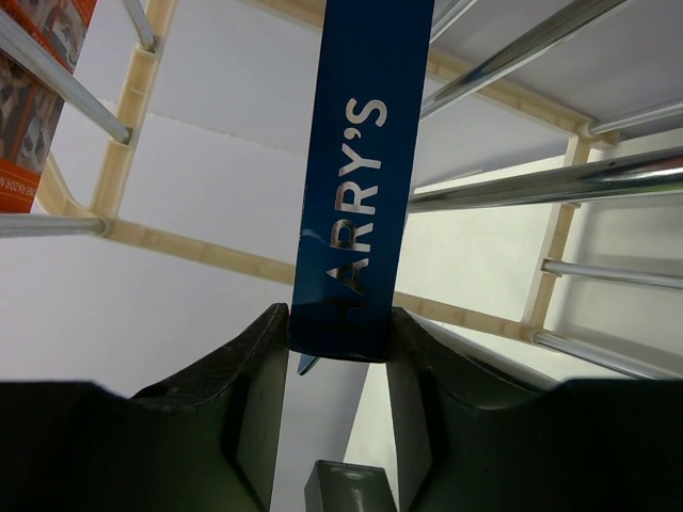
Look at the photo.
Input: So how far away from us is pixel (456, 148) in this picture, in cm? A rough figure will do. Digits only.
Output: 48
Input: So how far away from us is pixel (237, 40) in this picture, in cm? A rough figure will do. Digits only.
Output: 35
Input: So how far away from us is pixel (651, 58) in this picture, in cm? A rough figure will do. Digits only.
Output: 24
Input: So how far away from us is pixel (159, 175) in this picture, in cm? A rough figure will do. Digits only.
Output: 65
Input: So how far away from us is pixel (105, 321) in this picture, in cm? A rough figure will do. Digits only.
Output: 64
